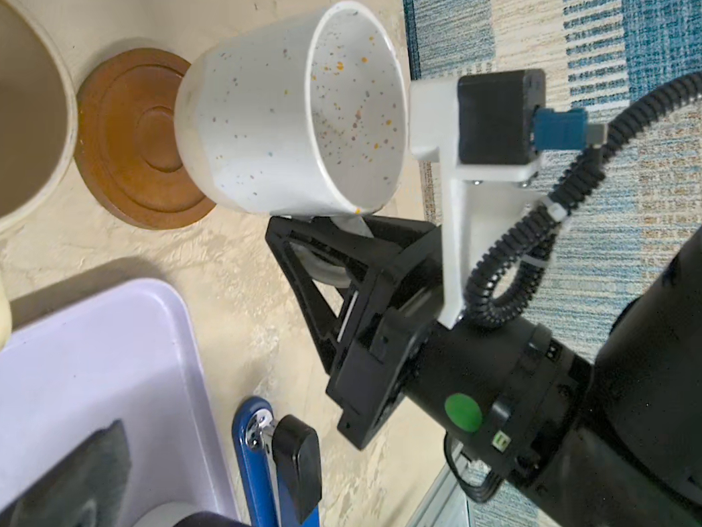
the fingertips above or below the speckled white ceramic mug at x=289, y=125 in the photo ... below
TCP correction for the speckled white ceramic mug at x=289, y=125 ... left 1.9cm, then up 3.3cm
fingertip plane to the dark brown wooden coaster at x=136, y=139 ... 20.8cm
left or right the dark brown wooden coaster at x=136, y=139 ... left
